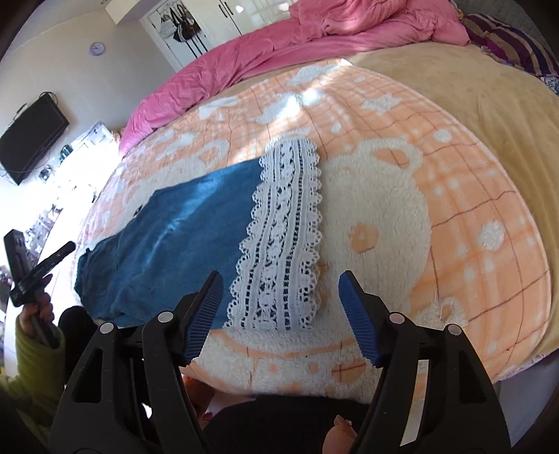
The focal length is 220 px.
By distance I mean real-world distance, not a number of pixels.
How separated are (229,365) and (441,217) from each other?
21.5 cm

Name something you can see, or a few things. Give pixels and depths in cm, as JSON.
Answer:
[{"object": "blue pants", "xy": [167, 238], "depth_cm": 25.7}, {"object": "bear-print blanket", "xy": [454, 195], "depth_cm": 13.9}]

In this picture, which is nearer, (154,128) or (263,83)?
(263,83)

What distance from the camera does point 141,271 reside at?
0.808ft

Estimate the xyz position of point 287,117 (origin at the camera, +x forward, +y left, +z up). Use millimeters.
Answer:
(342, -14, 183)

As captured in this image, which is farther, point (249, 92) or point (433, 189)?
point (249, 92)

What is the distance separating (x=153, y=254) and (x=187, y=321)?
0.731ft

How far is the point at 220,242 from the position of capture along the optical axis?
0.688ft

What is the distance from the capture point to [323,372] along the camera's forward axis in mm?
121

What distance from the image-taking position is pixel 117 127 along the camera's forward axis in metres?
1.698

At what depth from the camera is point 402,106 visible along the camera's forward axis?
23.8 centimetres

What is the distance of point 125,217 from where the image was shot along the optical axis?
42.1 centimetres

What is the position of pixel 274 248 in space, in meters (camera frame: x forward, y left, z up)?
(0.165, 0.004, -0.019)

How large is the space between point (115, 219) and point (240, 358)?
0.509 meters

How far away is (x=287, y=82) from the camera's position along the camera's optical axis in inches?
18.14

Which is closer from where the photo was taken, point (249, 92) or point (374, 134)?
point (374, 134)

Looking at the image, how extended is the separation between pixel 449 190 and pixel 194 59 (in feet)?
12.500

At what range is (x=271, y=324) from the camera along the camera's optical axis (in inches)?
5.35
